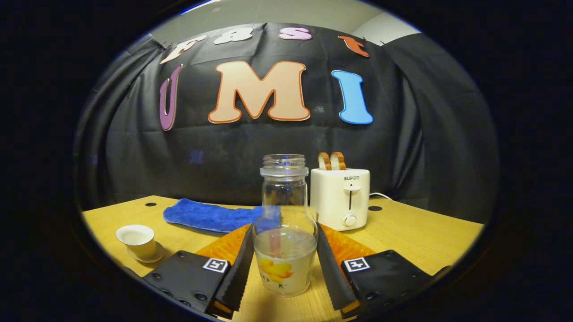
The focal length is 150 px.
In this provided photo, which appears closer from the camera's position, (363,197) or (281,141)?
(363,197)

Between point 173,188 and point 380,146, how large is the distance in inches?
36.52

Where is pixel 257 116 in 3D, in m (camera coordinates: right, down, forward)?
(-0.106, -0.193, 0.467)

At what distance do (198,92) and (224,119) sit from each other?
0.21 metres

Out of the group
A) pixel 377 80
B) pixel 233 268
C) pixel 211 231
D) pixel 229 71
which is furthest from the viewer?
pixel 377 80

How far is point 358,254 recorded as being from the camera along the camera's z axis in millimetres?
73

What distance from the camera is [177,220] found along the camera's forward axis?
269mm

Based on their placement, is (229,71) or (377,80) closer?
(229,71)

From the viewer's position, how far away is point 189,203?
39.5 cm

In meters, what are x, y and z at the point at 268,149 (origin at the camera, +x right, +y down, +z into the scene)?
(-0.066, -0.059, 0.491)

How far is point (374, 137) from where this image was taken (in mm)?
508

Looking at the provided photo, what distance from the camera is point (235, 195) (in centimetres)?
51.3

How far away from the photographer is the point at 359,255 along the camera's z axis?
7.1 centimetres

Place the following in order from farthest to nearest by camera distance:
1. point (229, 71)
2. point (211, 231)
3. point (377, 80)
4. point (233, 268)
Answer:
point (377, 80) → point (229, 71) → point (211, 231) → point (233, 268)

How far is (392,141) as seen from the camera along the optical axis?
514mm

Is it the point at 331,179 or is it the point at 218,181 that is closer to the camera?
the point at 331,179

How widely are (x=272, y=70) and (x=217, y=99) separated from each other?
25.3cm

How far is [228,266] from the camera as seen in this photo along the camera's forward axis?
5.8cm

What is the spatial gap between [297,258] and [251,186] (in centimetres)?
44.0

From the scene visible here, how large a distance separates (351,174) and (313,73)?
495mm

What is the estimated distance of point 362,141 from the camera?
0.51 meters

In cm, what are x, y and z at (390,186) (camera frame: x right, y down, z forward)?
(47.7, 11.5, 53.7)

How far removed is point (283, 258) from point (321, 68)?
2.279 feet
